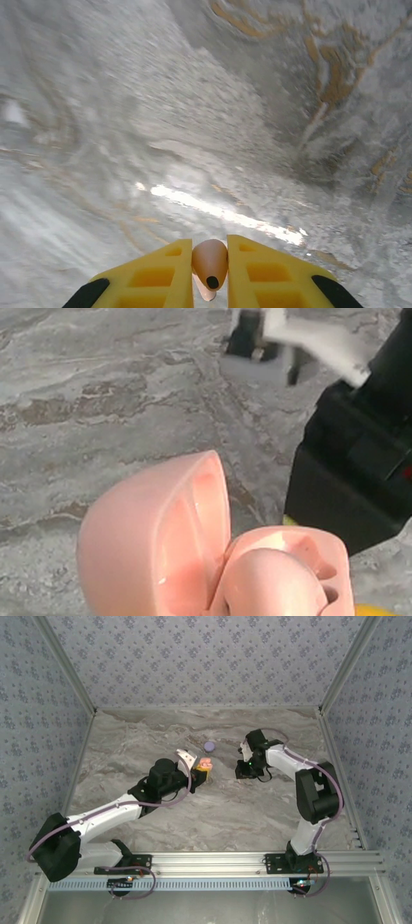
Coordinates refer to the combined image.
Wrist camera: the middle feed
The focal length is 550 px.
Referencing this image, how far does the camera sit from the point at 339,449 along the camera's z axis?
0.804 ft

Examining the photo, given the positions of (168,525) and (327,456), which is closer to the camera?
(168,525)

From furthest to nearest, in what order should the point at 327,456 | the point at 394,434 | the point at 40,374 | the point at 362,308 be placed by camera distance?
the point at 362,308 → the point at 40,374 → the point at 327,456 → the point at 394,434

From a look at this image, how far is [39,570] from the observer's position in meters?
0.322

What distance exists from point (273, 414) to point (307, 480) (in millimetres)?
188

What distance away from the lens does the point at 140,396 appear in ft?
1.404

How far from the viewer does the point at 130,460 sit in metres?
0.383

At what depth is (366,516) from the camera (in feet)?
0.786

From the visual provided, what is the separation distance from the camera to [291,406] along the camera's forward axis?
1.445ft

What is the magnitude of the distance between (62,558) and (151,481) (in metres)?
0.267

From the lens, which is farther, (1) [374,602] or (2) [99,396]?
(2) [99,396]

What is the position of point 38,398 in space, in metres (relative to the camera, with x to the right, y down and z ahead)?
(-0.122, -0.048, 0.415)

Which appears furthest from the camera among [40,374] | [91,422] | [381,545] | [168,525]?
[40,374]

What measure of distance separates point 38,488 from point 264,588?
31.3 centimetres

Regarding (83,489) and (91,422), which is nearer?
(83,489)

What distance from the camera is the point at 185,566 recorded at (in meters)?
0.078

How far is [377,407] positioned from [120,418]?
22.5 cm

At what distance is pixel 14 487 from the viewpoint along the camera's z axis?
359 millimetres

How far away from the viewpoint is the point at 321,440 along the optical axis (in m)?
0.246

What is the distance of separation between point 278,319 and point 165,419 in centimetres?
18.1

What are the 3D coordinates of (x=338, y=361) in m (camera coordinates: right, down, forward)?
(0.060, -0.046, 0.242)

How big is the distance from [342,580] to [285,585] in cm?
1.7

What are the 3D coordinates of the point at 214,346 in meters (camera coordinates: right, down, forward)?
(0.008, -0.103, 0.484)
